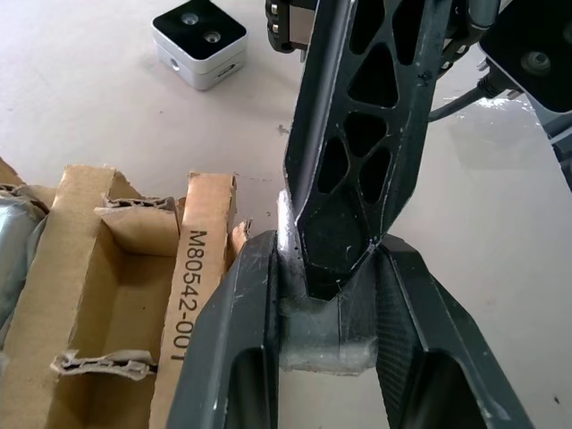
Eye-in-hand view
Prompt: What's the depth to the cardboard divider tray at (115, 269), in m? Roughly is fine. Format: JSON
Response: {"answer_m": 0.14}

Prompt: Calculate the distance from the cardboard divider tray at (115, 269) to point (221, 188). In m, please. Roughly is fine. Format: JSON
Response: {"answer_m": 0.05}

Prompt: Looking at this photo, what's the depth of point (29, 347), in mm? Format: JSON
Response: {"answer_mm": 100}

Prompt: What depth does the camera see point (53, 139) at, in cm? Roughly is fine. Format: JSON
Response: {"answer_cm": 16}

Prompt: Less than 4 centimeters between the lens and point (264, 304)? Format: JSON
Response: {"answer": false}

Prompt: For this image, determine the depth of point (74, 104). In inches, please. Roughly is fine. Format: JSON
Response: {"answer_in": 7}

